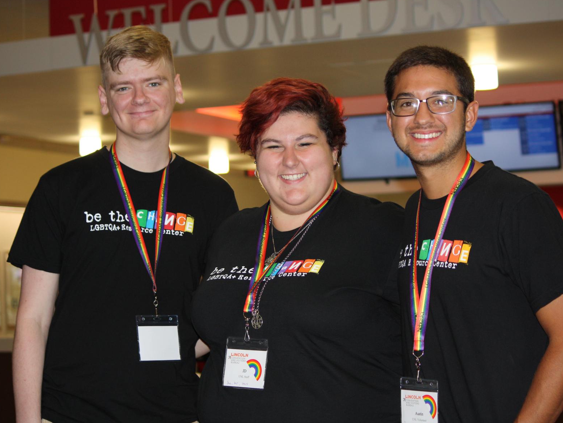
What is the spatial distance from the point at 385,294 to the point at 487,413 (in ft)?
1.38

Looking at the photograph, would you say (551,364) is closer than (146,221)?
Yes

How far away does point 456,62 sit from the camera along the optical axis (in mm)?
1896

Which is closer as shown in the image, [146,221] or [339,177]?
[146,221]

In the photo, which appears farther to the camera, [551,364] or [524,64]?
[524,64]

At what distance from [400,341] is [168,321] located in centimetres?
69

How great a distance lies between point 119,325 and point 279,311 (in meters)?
0.51

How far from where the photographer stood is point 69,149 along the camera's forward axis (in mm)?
9381

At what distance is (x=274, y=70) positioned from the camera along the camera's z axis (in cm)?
532

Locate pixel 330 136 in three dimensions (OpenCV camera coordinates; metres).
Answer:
(0.15, -0.23, 2.06)

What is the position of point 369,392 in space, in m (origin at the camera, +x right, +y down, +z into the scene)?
(0.23, 0.48, 1.81)

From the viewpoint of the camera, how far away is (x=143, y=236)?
82.6 inches

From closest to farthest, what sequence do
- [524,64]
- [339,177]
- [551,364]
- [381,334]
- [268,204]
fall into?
[551,364], [381,334], [268,204], [524,64], [339,177]

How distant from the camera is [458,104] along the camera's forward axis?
187 centimetres

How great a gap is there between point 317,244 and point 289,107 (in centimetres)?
41

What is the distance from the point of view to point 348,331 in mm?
1802

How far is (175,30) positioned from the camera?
4934 millimetres

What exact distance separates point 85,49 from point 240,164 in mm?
6417

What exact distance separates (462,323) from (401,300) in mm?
222

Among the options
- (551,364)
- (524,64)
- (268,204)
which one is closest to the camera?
(551,364)

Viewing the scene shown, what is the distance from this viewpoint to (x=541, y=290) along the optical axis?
1.58 m

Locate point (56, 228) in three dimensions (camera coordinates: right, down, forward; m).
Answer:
(-0.67, 0.05, 2.04)

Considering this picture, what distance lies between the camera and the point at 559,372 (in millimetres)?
1545
